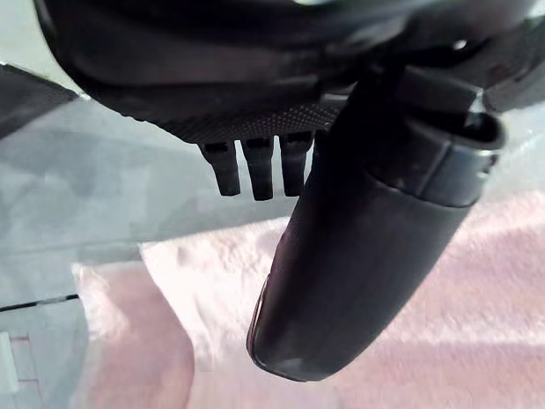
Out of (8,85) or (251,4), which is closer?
(251,4)

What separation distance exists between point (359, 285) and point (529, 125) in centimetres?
19.4

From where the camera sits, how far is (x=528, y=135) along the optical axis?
16.6 cm

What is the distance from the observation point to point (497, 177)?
0.561ft

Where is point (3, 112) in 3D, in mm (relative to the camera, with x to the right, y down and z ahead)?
(-332, -113, 341)

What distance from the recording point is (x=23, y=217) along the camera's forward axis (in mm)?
341

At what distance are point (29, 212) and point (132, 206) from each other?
6.46 inches

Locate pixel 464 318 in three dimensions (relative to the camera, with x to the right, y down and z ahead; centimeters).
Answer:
(9.8, 5.8, 13.0)

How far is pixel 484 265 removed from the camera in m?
0.122

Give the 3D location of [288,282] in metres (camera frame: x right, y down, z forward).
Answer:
(0.004, 0.020, 0.068)

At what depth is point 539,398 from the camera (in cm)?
11.3

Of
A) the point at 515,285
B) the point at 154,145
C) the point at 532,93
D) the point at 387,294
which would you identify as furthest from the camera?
the point at 154,145

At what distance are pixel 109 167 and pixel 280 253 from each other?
28.5 centimetres

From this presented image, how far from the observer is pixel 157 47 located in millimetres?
48

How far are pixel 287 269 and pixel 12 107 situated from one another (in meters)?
0.437

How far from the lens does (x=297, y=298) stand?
0.219 ft

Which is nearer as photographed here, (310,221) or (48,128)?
(310,221)

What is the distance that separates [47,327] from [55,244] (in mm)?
102

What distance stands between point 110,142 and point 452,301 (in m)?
0.330

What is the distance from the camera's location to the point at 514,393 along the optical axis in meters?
0.118

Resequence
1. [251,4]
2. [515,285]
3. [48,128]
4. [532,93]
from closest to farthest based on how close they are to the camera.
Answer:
[251,4]
[532,93]
[515,285]
[48,128]

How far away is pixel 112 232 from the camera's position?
11.37 inches
